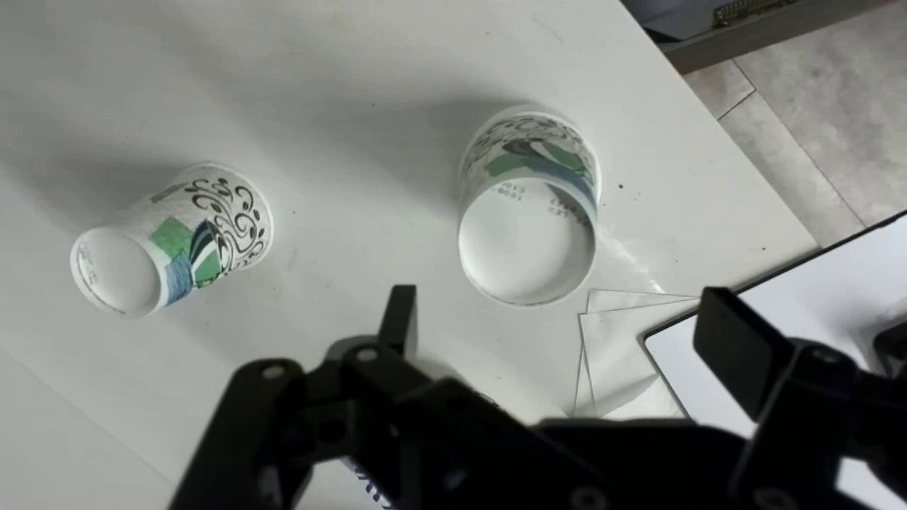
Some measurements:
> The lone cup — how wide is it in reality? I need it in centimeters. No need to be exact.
About 7cm
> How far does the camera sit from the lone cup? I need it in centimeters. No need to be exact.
About 35cm
